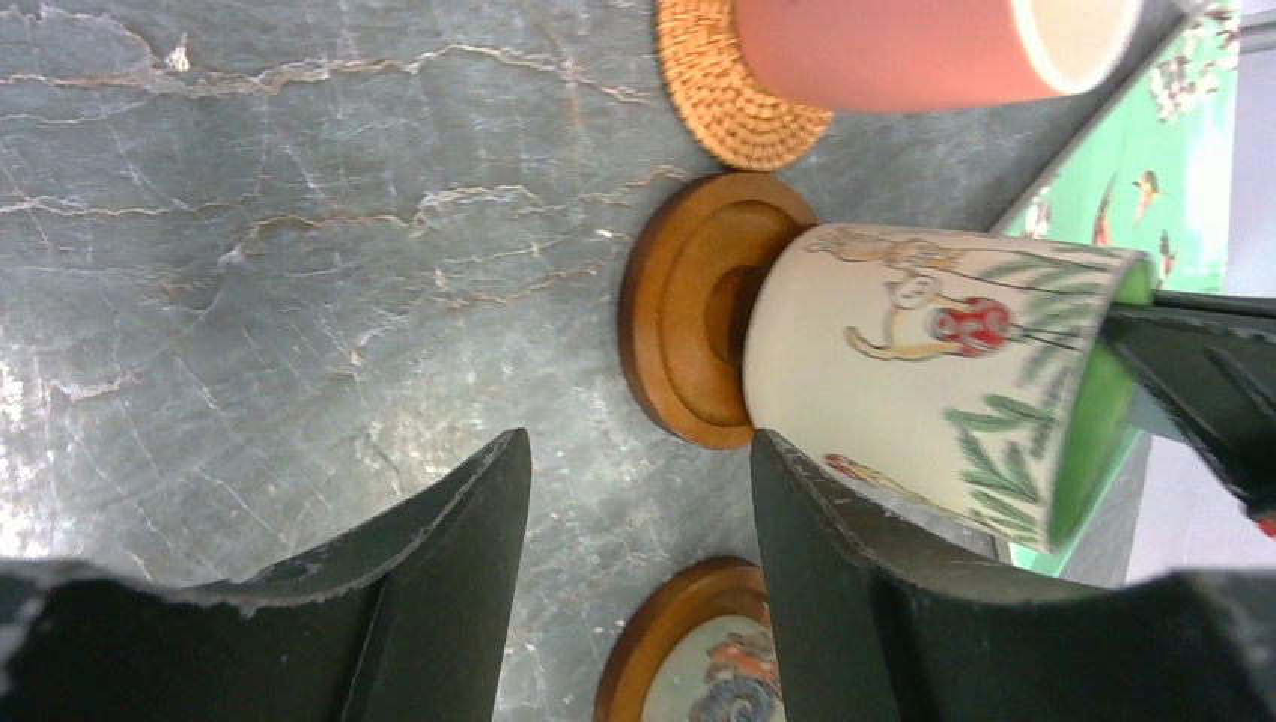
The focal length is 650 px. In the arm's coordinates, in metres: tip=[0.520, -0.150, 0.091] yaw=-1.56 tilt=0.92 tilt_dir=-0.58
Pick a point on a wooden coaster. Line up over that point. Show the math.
Wooden coaster: pixel (720, 232)
Where the gripper would land: (499, 389)
Error right in the picture ≈ 0.086 m
Error up in the picture ≈ 0.052 m
Picture right, in the arm's axes = (cos(yaw), sin(yaw)) = (cos(-1.56), sin(-1.56)) = (0.011, -1.000)
Picture up, in the arm's axes = (-sin(yaw), cos(yaw)) = (1.000, 0.011)
Move = error right × picture right + error up × picture up = 0.086 × (0.011, -1.000) + 0.052 × (1.000, 0.011) = (0.053, -0.085) m
New position = tip + move = (0.520, -0.150) + (0.053, -0.085) = (0.573, -0.235) m
Distance to move = √(0.053² + (-0.085)²) = 0.100 m
Lined up to begin with (within 0.02 m)? 0.100 ≥ 0.02, so no
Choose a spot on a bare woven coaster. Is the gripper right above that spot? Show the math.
Bare woven coaster: pixel (756, 128)
Where the gripper would land: (499, 389)
Error right in the picture ≈ 0.105 m
Error up in the picture ≈ 0.092 m
Picture right, in the arm's axes = (cos(yaw), sin(yaw)) = (cos(-1.56), sin(-1.56)) = (0.011, -1.000)
Picture up, in the arm's axes = (-sin(yaw), cos(yaw)) = (1.000, 0.011)
Move = error right × picture right + error up × picture up = 0.105 × (0.011, -1.000) + 0.092 × (1.000, 0.011) = (0.093, -0.104) m
New position = tip + move = (0.520, -0.150) + (0.093, -0.104) = (0.613, -0.254) m
Distance to move = √(0.093² + (-0.104)²) = 0.140 m
Lined up (within 0.02 m)? 0.140 ≥ 0.02, so no
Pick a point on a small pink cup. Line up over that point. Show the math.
Small pink cup: pixel (879, 56)
Where the gripper would land: (499, 389)
Error right in the picture ≈ 0.090 m
Error up in the picture ≈ 0.101 m
Picture right, in the arm's axes = (cos(yaw), sin(yaw)) = (cos(-1.56), sin(-1.56)) = (0.011, -1.000)
Picture up, in the arm's axes = (-sin(yaw), cos(yaw)) = (1.000, 0.011)
Move = error right × picture right + error up × picture up = 0.090 × (0.011, -1.000) + 0.101 × (1.000, 0.011) = (0.102, -0.089) m
New position = tip + move = (0.520, -0.150) + (0.102, -0.089) = (0.622, -0.239) m
Distance to move = √(0.102² + (-0.089)²) = 0.135 m
Lined up to begin with (within 0.02 m)? 0.135 ≥ 0.02, so no
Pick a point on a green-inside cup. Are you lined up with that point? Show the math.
Green-inside cup: pixel (1105, 397)
Where the gripper would land: (499, 389)
Error right in the picture ≈ 0.193 m
Error up in the picture ≈ -0.009 m
Picture right, in the arm's axes = (cos(yaw), sin(yaw)) = (cos(-1.56), sin(-1.56)) = (0.011, -1.000)
Picture up, in the arm's axes = (-sin(yaw), cos(yaw)) = (1.000, 0.011)
Move = error right × picture right + error up × picture up = 0.193 × (0.011, -1.000) + (-0.009) × (1.000, 0.011) = (-0.007, -0.193) m
New position = tip + move = (0.520, -0.150) + (-0.007, -0.193) = (0.513, -0.343) m
Distance to move = √((-0.007)² + (-0.193)²) = 0.193 m
Lined up (within 0.02 m)? 0.193 ≥ 0.02, so no
